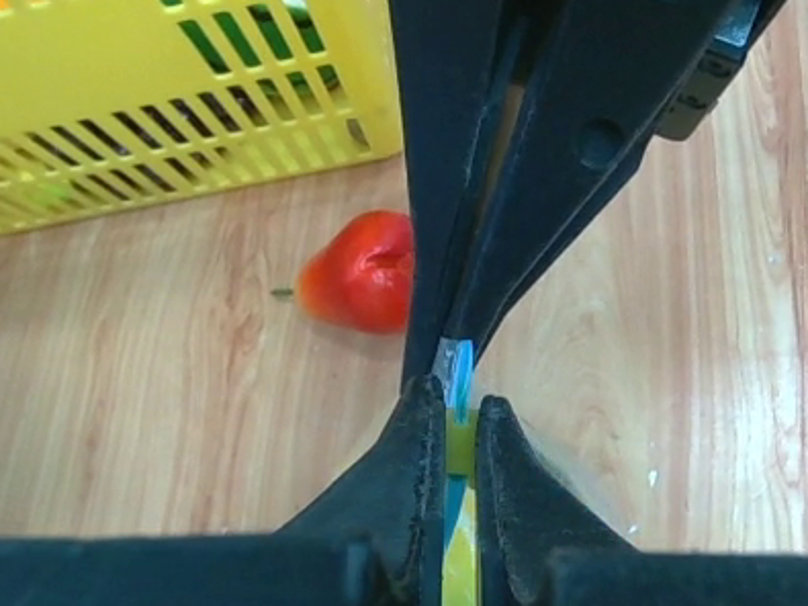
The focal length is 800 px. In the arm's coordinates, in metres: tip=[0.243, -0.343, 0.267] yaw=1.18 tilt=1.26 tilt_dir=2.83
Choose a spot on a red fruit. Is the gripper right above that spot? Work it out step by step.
Red fruit: at (356, 283)
Going straight down, the gripper lands at: (583, 539)
Error right in the image: about -0.101 m
Error up in the image: about 0.113 m
Image right, in the arm's axes = (cos(yaw), sin(yaw)) = (cos(1.18), sin(1.18)) = (0.381, 0.925)
Image up, in the arm's axes = (-sin(yaw), cos(yaw)) = (-0.925, 0.381)
Move = error right * image right + error up * image up = -0.101 * (0.381, 0.925) + 0.113 * (-0.925, 0.381) = (-0.143, -0.050) m
New position = tip + move = (0.243, -0.343) + (-0.143, -0.050) = (0.100, -0.393) m
Distance to move = sqrt((-0.143)^2 + (-0.050)^2) = 0.151 m
Lined up (within 0.02 m)? 0.151 >= 0.02, so no
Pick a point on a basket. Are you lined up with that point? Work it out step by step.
Basket: at (142, 21)
Going straight down, the gripper lands at: (583, 539)
Error right in the image: about -0.155 m
Error up in the image: about 0.183 m
Image right, in the arm's axes = (cos(yaw), sin(yaw)) = (cos(1.18), sin(1.18)) = (0.381, 0.925)
Image up, in the arm's axes = (-sin(yaw), cos(yaw)) = (-0.925, 0.381)
Move = error right * image right + error up * image up = -0.155 * (0.381, 0.925) + 0.183 * (-0.925, 0.381) = (-0.228, -0.074) m
New position = tip + move = (0.243, -0.343) + (-0.228, -0.074) = (0.015, -0.417) m
Distance to move = sqrt((-0.228)^2 + (-0.074)^2) = 0.240 m
Lined up (within 0.02 m)? 0.240 >= 0.02, so no
